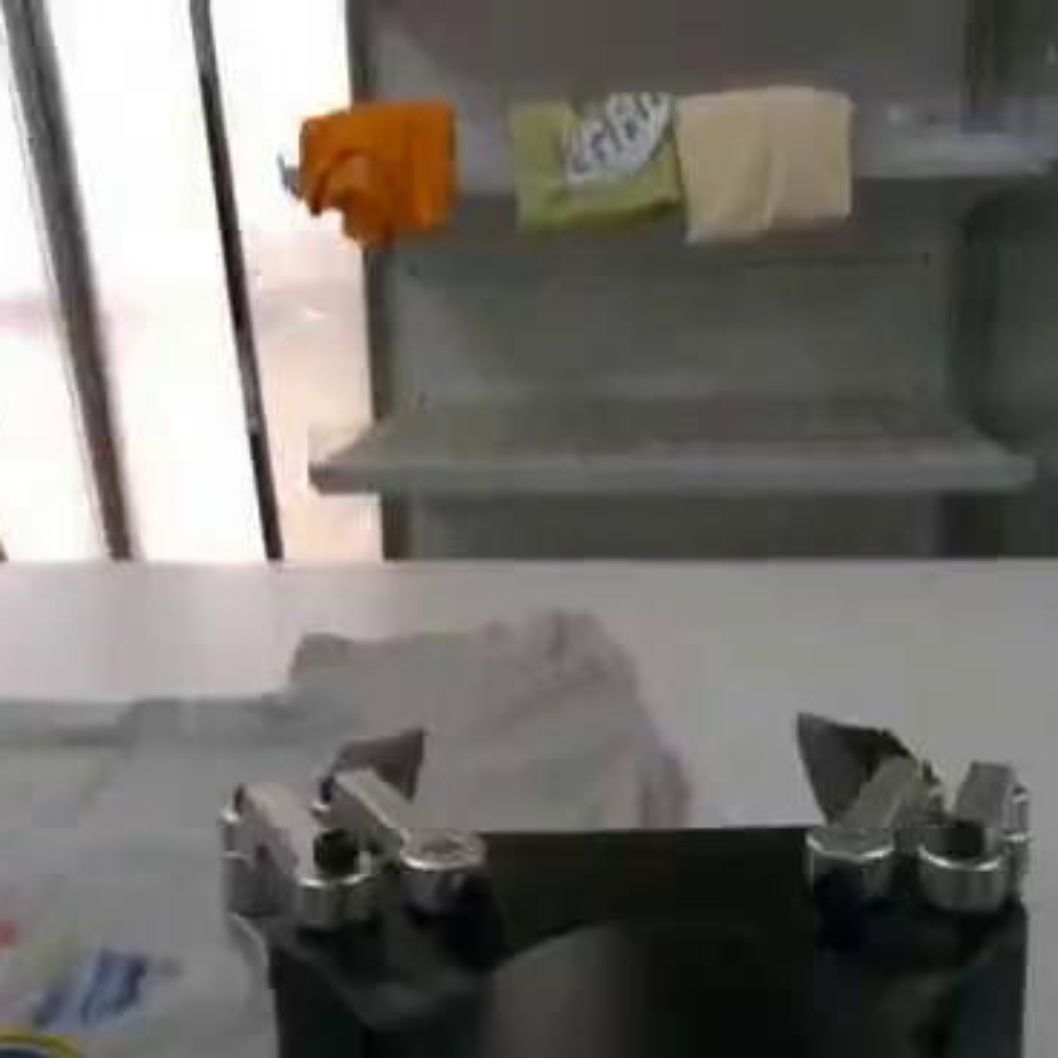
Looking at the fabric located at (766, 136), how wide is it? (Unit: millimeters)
Around 186 mm across.

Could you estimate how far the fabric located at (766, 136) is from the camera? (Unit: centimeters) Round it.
Estimated at 107 cm.

